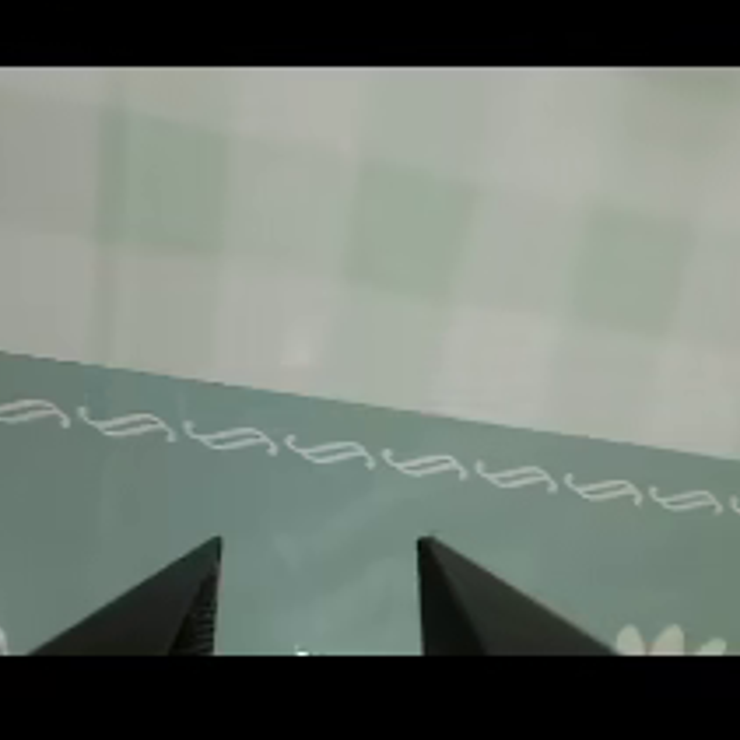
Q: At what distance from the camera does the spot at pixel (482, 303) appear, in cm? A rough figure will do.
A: Approximately 29 centimetres.
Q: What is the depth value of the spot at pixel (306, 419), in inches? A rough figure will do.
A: Approximately 11 inches.
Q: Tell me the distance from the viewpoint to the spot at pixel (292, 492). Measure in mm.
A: Approximately 298 millimetres.
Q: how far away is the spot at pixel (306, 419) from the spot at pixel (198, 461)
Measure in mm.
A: Approximately 42 millimetres.
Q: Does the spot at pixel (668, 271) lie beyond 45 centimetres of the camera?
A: No.
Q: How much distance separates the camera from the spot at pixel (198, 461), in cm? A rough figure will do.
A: Approximately 29 centimetres.
